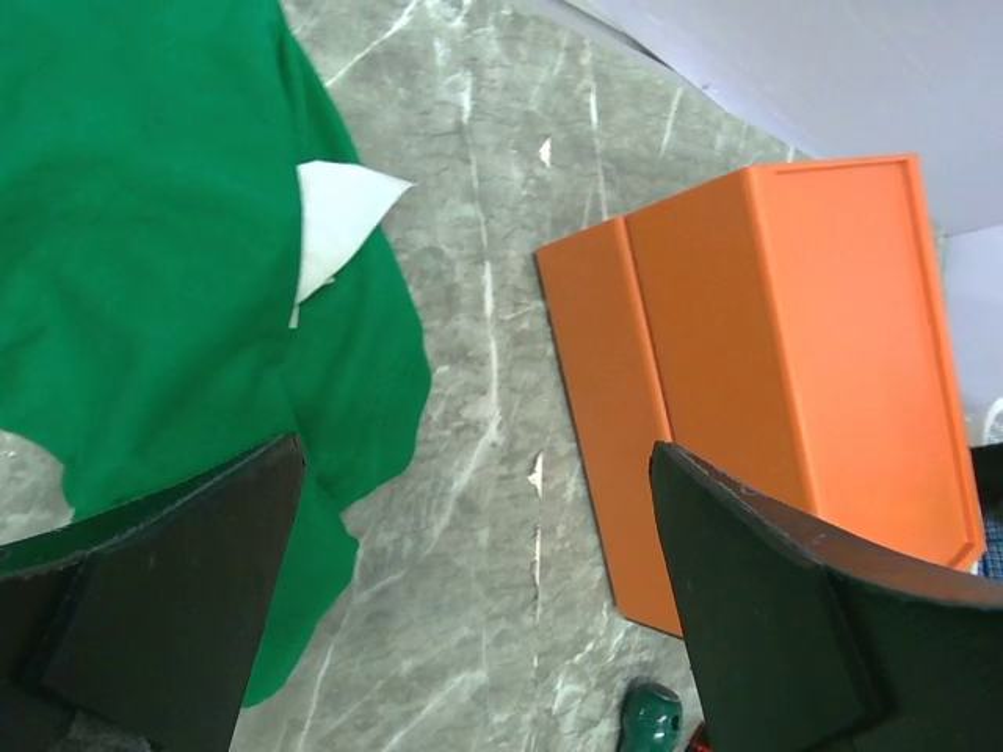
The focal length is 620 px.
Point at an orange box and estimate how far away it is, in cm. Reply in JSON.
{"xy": [771, 293], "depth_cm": 25.0}
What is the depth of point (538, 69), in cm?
37.8
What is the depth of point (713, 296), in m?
0.270
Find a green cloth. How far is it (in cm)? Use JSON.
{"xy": [162, 121], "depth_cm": 20.4}
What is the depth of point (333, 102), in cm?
28.6
